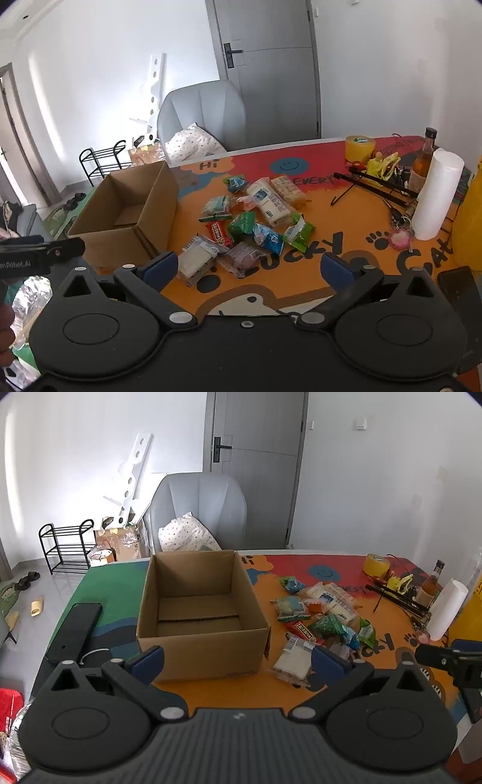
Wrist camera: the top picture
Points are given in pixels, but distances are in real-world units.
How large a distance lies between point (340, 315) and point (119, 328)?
63 millimetres

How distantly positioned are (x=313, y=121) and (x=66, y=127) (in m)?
2.731

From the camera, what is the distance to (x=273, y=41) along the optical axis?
157.4 cm

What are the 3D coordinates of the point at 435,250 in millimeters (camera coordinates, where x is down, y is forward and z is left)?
(86, 270, -315)

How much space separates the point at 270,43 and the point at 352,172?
169.4cm

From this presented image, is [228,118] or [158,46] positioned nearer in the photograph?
[228,118]

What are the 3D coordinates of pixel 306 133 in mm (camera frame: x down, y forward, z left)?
(-647, 2099, -581)

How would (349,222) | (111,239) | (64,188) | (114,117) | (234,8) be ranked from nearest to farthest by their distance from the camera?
(111,239), (349,222), (234,8), (114,117), (64,188)

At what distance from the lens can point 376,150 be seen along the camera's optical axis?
0.555 meters

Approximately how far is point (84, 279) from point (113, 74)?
7.611 feet

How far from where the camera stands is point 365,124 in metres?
1.143

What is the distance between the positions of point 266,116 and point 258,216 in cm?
178.8

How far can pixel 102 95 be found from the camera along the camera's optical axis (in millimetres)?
1730

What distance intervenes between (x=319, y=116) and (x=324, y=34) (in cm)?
82.5

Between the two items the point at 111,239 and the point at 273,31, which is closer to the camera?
the point at 111,239

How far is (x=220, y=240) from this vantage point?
1.176ft

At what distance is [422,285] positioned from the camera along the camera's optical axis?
63mm

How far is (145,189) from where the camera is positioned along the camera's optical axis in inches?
18.59

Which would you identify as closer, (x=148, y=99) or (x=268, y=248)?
(x=268, y=248)

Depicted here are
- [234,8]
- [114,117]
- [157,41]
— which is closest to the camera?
[234,8]

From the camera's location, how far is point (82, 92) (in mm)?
1671

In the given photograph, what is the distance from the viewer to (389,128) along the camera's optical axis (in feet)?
2.937

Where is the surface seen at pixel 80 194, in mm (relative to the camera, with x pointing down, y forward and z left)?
(-55, 2131, 1978)
